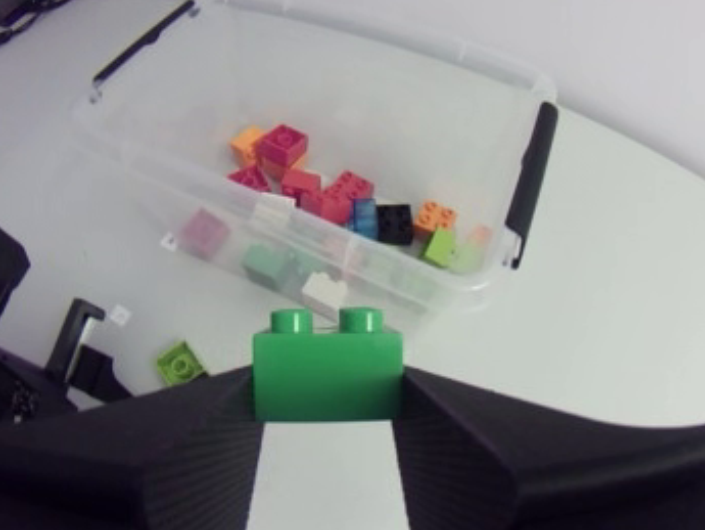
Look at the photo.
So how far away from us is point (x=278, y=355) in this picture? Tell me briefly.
About 3.9 in.
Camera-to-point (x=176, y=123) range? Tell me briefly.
Somewhere near 13.8 in.
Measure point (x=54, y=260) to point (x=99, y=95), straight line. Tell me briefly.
Straight line: 8.4 in.
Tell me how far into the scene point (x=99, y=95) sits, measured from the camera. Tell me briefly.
It's 10.4 in away.
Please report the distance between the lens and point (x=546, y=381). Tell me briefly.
That's 14.0 in.
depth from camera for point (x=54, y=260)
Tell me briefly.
15.6 in from the camera.
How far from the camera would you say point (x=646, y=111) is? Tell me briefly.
Looks like 18.8 in.
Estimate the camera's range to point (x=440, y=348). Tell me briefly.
14.6 in from the camera.
